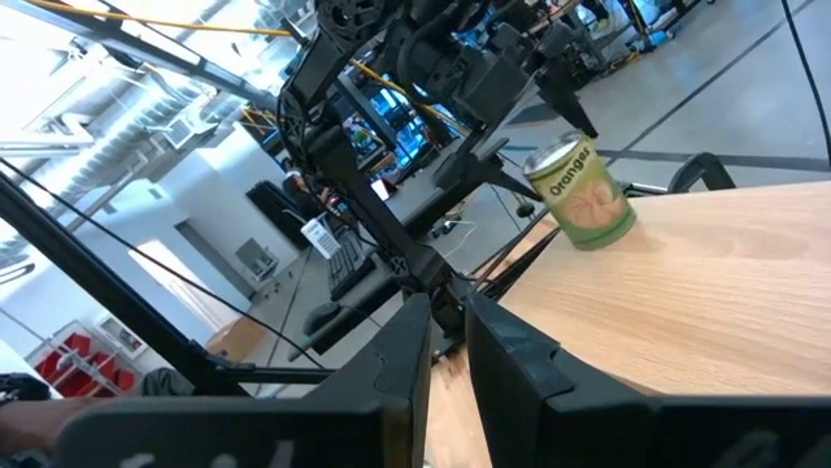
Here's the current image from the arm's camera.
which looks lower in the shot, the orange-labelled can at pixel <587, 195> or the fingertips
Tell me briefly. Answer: The fingertips are lower in the shot.
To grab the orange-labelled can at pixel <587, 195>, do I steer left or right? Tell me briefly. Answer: Right for the orange-labelled can at pixel <587, 195>.
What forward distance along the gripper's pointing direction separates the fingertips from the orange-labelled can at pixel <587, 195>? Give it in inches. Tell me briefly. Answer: 11.7 inches more.
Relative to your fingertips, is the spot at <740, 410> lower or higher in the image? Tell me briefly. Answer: The spot at <740, 410> is lower in the image.
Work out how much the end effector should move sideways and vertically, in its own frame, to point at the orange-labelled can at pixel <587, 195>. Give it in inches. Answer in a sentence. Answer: Move 6.2 inches to the right and 1.9 inches down.
